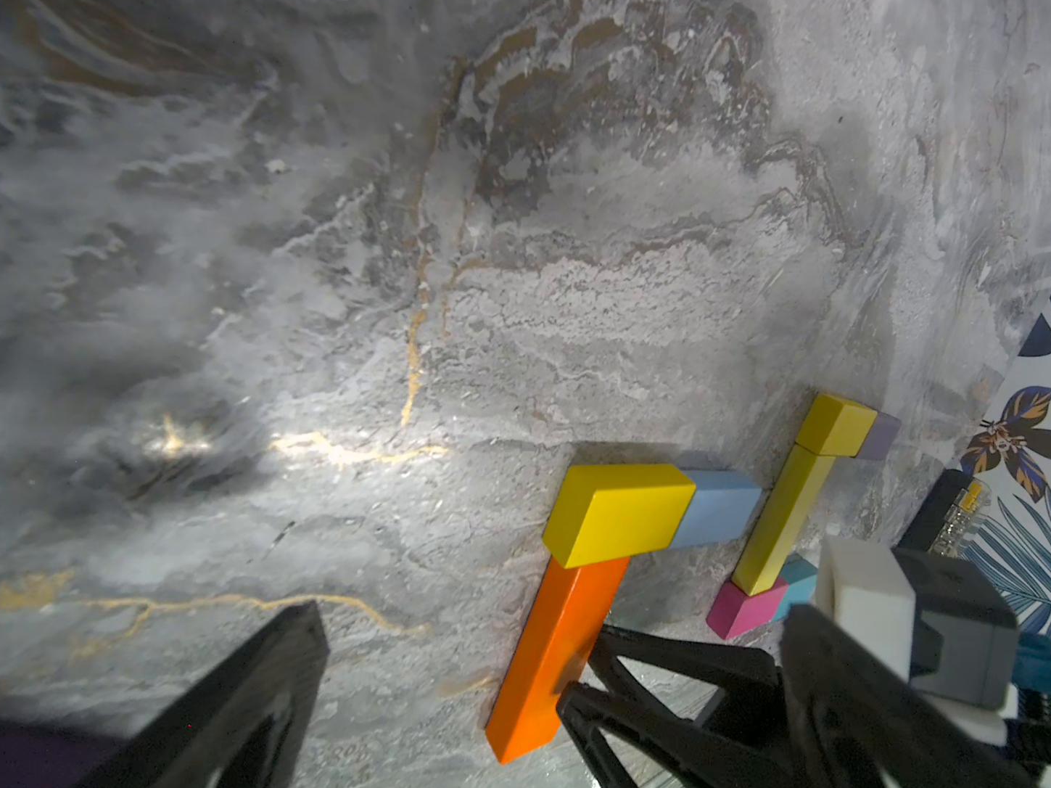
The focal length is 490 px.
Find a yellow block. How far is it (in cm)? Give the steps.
Location: (618, 508)
Edge pixels: (618, 465), (620, 557)
Size in pixels = √((620 - 618)² + (557 - 465)²) = 92 px
Actual size ≈ 3.3 cm
Depth = focal length · actual size / size in pixels = 490 · 3.3 / 92 = 17.6 cm
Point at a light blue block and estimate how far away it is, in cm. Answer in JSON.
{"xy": [715, 520], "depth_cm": 21.8}
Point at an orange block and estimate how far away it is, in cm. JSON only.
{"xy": [570, 611], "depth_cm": 18.1}
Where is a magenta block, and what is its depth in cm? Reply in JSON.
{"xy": [744, 611], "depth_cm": 29.1}
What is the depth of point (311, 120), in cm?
9.0
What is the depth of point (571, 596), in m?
0.178
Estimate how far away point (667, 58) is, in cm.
13.1
